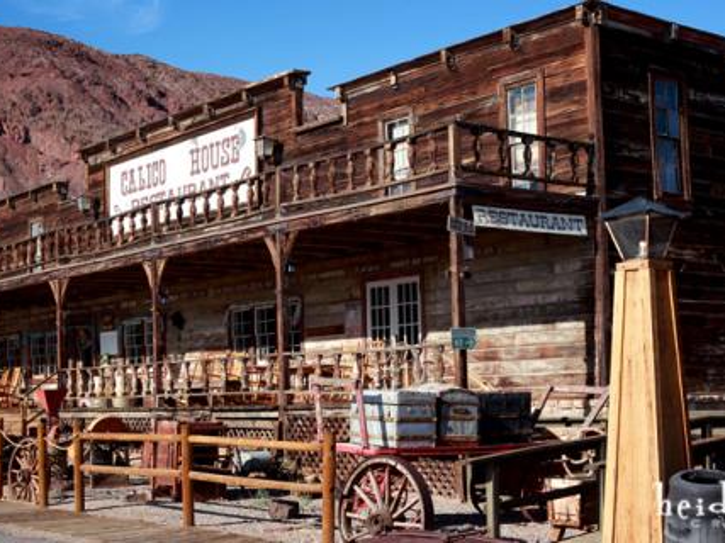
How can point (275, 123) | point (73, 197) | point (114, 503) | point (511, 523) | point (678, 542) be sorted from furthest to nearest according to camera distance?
point (73, 197), point (275, 123), point (114, 503), point (511, 523), point (678, 542)

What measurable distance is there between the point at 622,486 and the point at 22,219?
95.7ft

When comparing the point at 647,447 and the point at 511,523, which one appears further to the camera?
the point at 511,523

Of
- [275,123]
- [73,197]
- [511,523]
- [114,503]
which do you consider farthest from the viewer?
[73,197]

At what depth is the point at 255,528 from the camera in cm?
1234

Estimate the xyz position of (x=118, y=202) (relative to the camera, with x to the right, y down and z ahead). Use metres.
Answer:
(-5.89, -1.66, 28.47)

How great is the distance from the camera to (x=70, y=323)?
31149mm

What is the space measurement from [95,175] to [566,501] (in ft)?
69.8

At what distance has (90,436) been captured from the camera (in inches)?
549

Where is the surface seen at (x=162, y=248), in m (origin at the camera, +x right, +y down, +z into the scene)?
(-3.61, -0.41, 21.28)

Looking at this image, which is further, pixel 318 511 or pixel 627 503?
pixel 318 511

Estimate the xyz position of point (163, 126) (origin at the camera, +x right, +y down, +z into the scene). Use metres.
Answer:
(-4.54, -3.32, 26.99)

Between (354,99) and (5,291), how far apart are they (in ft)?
34.1

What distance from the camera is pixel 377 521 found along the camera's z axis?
34.3 ft

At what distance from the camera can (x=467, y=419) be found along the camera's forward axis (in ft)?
38.5

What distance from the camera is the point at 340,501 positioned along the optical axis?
35.9 ft

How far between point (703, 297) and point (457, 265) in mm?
5337

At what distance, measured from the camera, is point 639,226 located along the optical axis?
7.11m

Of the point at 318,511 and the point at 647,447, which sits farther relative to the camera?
the point at 318,511

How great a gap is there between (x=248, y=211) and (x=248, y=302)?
4726mm

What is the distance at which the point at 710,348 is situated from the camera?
60.5 ft

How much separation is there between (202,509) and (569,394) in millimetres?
5285

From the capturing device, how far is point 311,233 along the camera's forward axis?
18.6m
